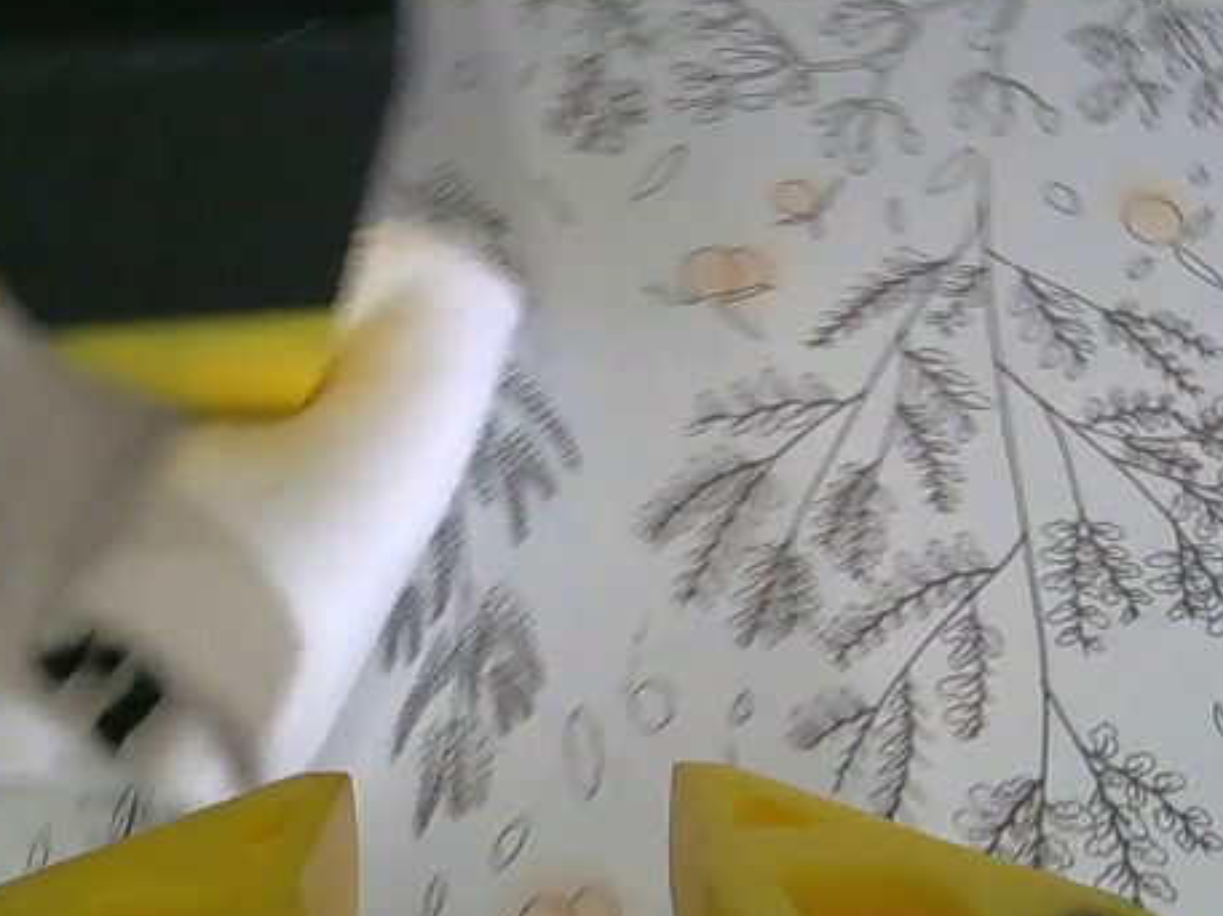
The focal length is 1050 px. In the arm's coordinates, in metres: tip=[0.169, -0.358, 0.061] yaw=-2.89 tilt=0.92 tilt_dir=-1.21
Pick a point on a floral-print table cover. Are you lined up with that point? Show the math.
Floral-print table cover: pixel (900, 478)
Spot straight below the gripper: (554, 861)
Gap right in the image ~ 0.052 m
Gap up in the image ~ 0.051 m
Image right, in the arm's axes = (cos(yaw), sin(yaw)) = (cos(-2.89), sin(-2.89)) = (-0.969, -0.249)
Image up, in the arm's axes = (-sin(yaw), cos(yaw)) = (0.249, -0.969)
Move = gap right * image right + gap up * image up = 0.052 * (-0.969, -0.249) + 0.051 * (0.249, -0.969) = (-0.038, -0.062) m
New position = tip + move = (0.169, -0.358) + (-0.038, -0.062) = (0.131, -0.420) m
Distance to move = sqrt((-0.038)**2 + (-0.062)**2) = 0.073 m
Lined up (within 0.02 m)? 0.073 >= 0.02, so no
